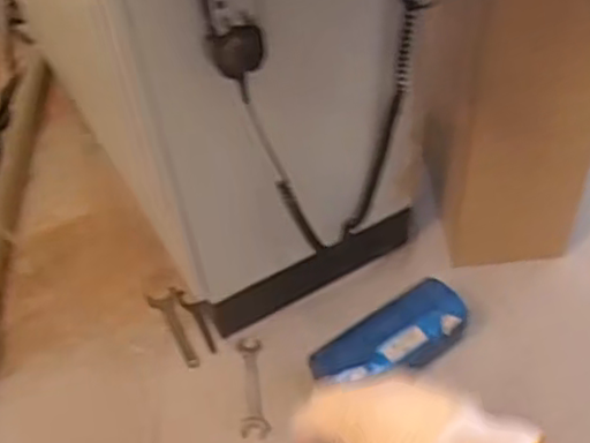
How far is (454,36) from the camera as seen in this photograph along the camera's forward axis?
146.3cm

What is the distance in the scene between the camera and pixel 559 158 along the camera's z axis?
5.230 ft

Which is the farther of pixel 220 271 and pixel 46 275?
pixel 46 275

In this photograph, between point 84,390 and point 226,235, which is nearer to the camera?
point 226,235

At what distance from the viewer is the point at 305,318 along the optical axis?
5.996ft

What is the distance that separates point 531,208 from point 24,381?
1.198 metres

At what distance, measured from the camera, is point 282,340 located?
5.925 feet

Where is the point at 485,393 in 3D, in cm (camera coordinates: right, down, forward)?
(43.8, 39.7, 174.6)

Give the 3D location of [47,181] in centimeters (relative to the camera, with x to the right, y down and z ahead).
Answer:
(-65.9, -10.8, 218.5)

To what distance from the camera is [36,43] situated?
237.7 cm

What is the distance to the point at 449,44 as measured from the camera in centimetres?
148.1

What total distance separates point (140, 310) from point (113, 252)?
0.632 feet

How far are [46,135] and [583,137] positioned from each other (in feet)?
4.919

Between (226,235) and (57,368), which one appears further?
(57,368)

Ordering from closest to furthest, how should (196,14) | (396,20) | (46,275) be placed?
(196,14) < (396,20) < (46,275)

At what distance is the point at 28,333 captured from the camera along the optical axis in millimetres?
1893

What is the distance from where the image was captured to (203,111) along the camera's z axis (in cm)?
135.7

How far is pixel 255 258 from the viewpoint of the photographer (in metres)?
1.629

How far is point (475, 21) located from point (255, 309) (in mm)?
851

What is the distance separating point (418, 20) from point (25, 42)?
1.433 meters

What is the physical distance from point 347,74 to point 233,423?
0.781 m

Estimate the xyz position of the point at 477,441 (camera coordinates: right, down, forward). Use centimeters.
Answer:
(10.9, 13.1, 45.3)

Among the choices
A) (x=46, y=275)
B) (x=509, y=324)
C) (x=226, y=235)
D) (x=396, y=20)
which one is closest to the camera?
(x=396, y=20)
